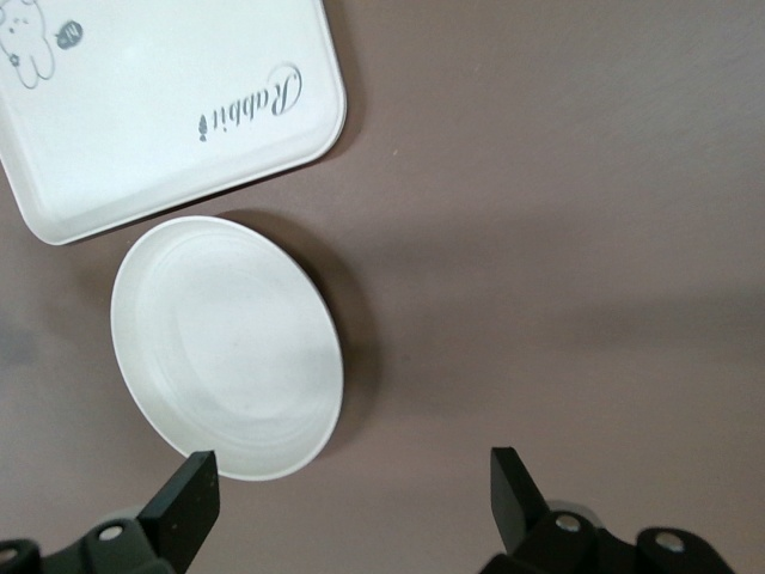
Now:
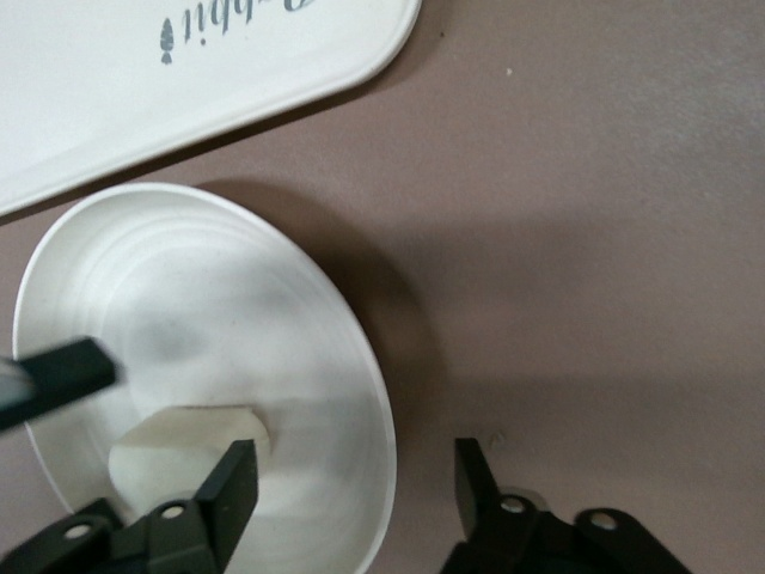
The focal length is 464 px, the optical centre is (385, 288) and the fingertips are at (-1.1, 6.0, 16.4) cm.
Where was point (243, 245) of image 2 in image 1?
[252, 249]
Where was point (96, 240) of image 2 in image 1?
[160, 249]
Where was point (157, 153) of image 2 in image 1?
[198, 196]
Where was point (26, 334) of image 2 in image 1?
[119, 312]
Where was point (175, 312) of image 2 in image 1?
[210, 293]
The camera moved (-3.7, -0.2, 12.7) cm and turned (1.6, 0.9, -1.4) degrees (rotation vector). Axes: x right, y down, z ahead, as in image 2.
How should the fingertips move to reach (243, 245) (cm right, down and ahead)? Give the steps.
Same point in image 1: (252, 249)
Lens distortion: small, but the shift is too small to rely on once the turn is undone
Depth ~ 19.1 cm
Right of the camera = (x - centre x) * depth / focal length = (243 - 385) * 19.1 / 464 = -5.8 cm
Down from the camera = (y - centre y) * depth / focal length = (245 - 288) * 19.1 / 464 = -1.8 cm
Offset = (right, down, depth) - fingertips = (-5.8, -1.8, 19.1) - (-1.1, 6.0, 16.4) = (-4.7, -7.8, 2.7) cm
Between the fingers? no
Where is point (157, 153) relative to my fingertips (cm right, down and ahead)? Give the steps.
Same point in image 1: (198, 196)
Lens distortion: small
Without the rotation = (198, 196) rotated by (-1.6, -0.9, 1.4) degrees = (193, 204)
Disparity in y = 204 - 153 = 51 px
Pixels from centre = 204 - 288 = -84 px
Depth = (focal length * move down - pixels from centre * move ahead) / disparity = (464 * (-0.2) - (-84) * 12.7) / 51 = (-92.8 - (-1066.8)) / 51 = 974 / 51 = 19.1 cm
Right of the camera = (x - centre x) * depth / focal length = (157 - 385) * 19.1 / 464 = -9.4 cm
Down from the camera = (y - centre y) * depth / focal length = (153 - 288) * 19.1 / 464 = -5.6 cm
Offset = (right, down, depth) - fingertips = (-9.4, -5.6, 19.1) - (-1.1, 6.0, 16.4) = (-8.3, -11.6, 2.7) cm
Between the fingers? no
